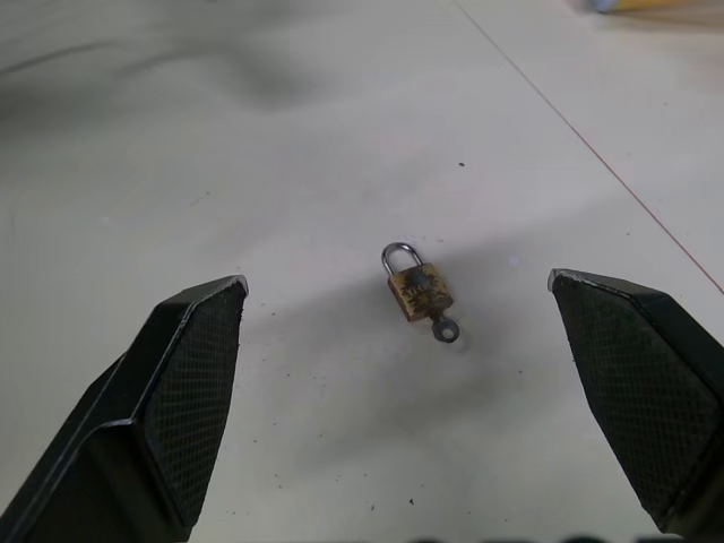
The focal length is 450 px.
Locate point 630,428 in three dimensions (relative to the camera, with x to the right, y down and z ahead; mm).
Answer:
(46, 26, 74)

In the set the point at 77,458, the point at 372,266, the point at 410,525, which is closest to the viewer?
the point at 77,458

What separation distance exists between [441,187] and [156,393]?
0.696 ft

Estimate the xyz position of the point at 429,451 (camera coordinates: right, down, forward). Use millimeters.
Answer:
(28, 70, 172)

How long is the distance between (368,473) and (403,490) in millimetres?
14

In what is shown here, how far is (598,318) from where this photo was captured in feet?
0.27

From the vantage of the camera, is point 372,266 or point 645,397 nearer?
point 645,397

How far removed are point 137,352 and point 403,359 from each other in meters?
0.14

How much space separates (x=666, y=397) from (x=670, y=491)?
14 millimetres

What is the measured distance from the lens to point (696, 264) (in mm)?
236

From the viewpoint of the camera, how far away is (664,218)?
0.828 ft

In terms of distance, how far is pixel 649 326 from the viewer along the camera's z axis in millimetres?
69

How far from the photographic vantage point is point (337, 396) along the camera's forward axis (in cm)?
18.4

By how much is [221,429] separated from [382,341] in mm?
125

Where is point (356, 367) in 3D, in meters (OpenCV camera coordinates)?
(0.000, 0.041, 0.193)

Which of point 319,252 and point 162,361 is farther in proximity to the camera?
point 319,252

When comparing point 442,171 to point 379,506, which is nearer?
point 379,506

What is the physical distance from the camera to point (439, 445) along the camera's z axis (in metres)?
0.17

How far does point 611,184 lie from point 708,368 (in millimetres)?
238

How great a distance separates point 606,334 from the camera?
0.08 metres

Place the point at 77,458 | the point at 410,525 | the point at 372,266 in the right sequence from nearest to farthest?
the point at 77,458 < the point at 410,525 < the point at 372,266

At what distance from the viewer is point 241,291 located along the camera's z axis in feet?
0.33

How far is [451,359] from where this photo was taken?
193mm
